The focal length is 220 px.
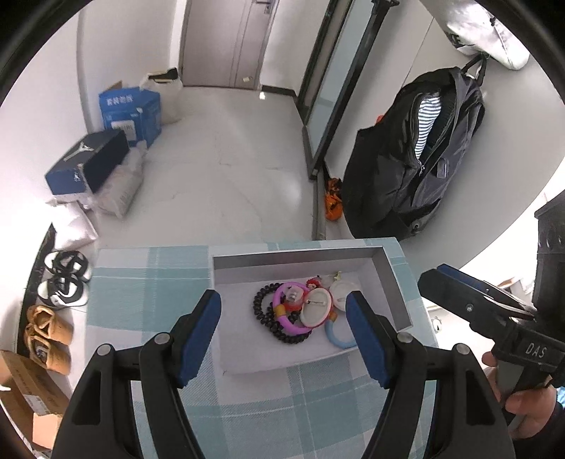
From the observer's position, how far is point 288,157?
116.9 cm

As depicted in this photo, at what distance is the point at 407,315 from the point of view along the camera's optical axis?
0.608 feet

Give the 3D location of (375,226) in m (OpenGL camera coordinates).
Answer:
(0.212, 0.032, -0.463)

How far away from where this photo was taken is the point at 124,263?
207 millimetres

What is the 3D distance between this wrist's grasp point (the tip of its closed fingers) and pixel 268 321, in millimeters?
85

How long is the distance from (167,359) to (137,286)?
0.180 m

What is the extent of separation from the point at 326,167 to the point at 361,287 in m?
0.875

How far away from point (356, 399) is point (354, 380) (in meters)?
0.024

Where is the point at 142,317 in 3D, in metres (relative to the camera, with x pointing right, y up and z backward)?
(-0.146, -0.080, -0.182)

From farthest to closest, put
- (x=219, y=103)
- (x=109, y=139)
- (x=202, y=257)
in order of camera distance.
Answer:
(x=219, y=103) → (x=109, y=139) → (x=202, y=257)

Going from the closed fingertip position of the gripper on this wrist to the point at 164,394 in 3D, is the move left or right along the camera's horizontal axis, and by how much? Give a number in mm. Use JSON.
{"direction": "left", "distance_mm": 34}

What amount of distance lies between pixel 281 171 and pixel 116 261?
3.183ft

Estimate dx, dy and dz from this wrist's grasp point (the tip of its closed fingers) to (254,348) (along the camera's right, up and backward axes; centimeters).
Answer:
(-2.7, -7.1, -6.4)

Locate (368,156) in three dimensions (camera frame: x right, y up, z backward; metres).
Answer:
(0.196, 0.192, -0.444)

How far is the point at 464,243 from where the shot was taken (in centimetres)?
33.3

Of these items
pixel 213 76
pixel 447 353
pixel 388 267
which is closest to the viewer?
pixel 447 353

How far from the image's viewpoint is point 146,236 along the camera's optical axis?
691mm

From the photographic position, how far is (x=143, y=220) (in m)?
0.722

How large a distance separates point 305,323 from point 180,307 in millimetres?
129

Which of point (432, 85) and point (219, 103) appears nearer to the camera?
point (432, 85)

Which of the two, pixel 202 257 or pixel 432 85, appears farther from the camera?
pixel 432 85

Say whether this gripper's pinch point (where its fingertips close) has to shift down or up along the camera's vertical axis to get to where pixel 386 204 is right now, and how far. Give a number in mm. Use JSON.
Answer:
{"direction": "up", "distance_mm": 111}

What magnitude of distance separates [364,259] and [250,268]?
13.4 cm

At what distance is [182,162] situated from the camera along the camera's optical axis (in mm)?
962

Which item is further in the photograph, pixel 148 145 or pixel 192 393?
pixel 148 145

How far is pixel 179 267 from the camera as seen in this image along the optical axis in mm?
226

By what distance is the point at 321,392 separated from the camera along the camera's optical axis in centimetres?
18.4
